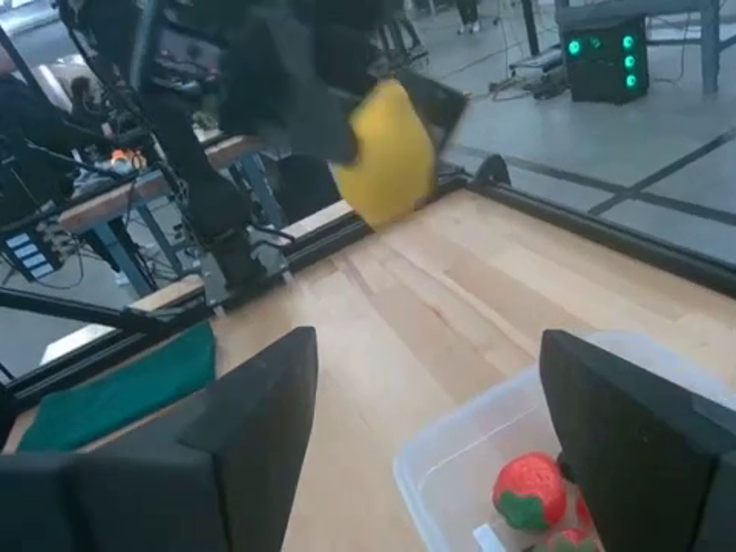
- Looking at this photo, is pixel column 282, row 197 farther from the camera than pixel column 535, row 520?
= Yes.
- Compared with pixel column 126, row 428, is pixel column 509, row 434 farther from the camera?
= No.
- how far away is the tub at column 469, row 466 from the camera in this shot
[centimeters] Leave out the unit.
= 31.1
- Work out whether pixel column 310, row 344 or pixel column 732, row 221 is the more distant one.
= pixel column 732, row 221
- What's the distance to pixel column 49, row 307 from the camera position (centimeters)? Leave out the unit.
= 66.1
